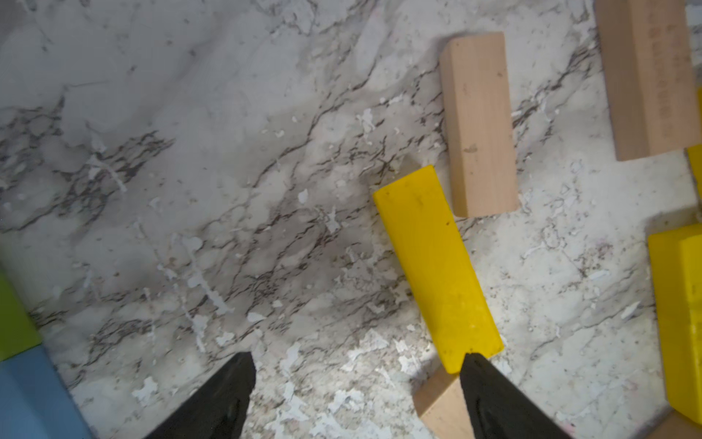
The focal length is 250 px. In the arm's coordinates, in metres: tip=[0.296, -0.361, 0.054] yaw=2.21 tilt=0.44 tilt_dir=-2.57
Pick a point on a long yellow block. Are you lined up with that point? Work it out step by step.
Long yellow block: at (410, 202)
Where the gripper would land: (352, 321)
Offset right in the image: about 0.025 m
Offset up in the image: about 0.059 m
Image right, in the arm's axes = (cos(yaw), sin(yaw)) = (cos(2.21), sin(2.21)) = (-0.597, 0.803)
Image up, in the arm's axes = (-sin(yaw), cos(yaw)) = (-0.803, -0.597)
Move = offset right * image right + offset up * image up = 0.025 * (-0.597, 0.803) + 0.059 * (-0.803, -0.597) = (-0.062, -0.015) m
Goal = tip + move = (0.296, -0.361) + (-0.062, -0.015) = (0.234, -0.376) m
Length of the move = sqrt((-0.062)^2 + (-0.015)^2) = 0.064 m
Lined up (within 0.02 m)? 0.064 >= 0.02, so no
